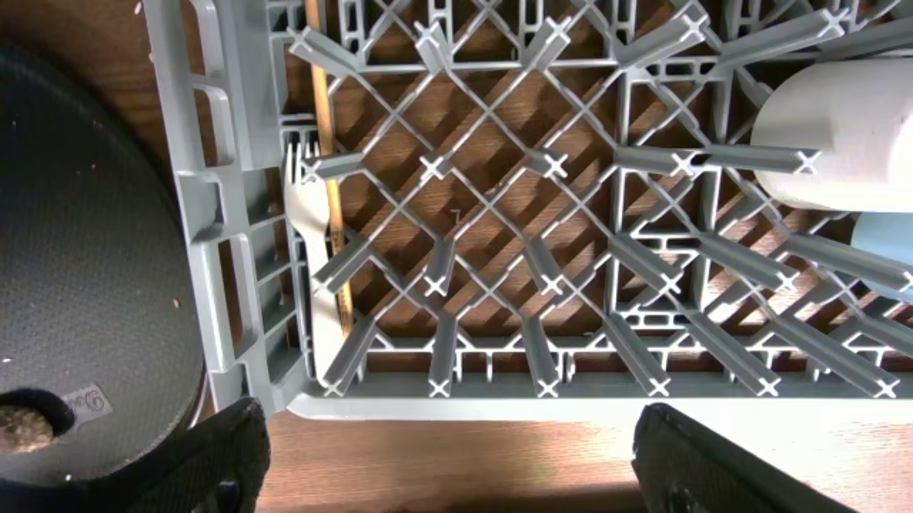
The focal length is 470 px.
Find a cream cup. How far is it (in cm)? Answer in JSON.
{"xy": [842, 136], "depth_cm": 19.7}
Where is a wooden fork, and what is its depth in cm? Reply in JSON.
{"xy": [308, 214], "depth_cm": 27.9}
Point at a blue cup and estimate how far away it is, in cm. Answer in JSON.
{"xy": [889, 234], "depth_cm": 24.6}
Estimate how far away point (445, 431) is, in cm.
34.2
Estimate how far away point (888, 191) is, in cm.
18.6
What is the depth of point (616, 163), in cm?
26.7
